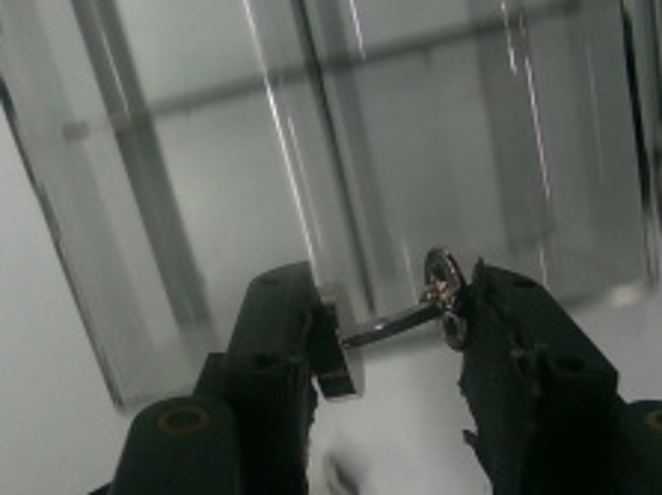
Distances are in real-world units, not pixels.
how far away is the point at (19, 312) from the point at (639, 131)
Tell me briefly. The distance is about 180 millimeters.
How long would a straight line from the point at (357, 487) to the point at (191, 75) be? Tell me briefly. Estimated: 132 millimeters.
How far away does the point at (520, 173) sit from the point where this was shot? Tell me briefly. Its depth is about 177 millimeters.
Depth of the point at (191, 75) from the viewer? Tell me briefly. 169 millimeters, roughly.
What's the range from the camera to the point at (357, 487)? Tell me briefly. Its depth is about 200 millimeters.
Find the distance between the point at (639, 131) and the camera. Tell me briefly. Roughly 175 millimeters from the viewpoint.
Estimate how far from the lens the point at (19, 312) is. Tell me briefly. I'd estimate 185 millimeters.
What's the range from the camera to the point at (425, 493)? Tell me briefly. Its depth is about 200 millimeters.
